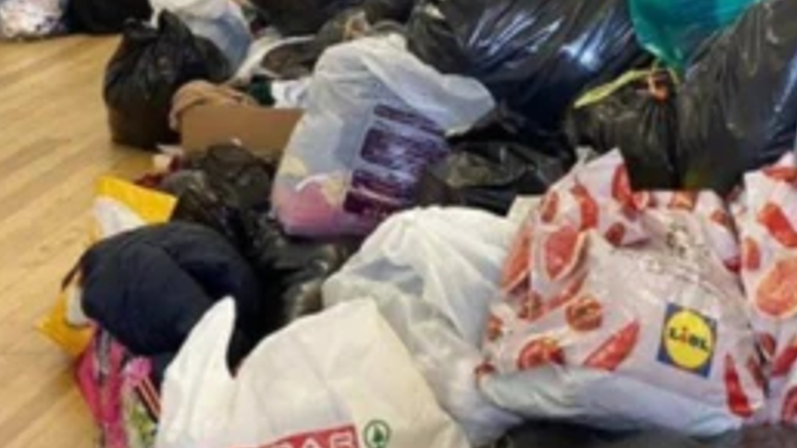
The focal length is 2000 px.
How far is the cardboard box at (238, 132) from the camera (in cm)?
446.1
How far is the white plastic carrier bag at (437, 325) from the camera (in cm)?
240.0
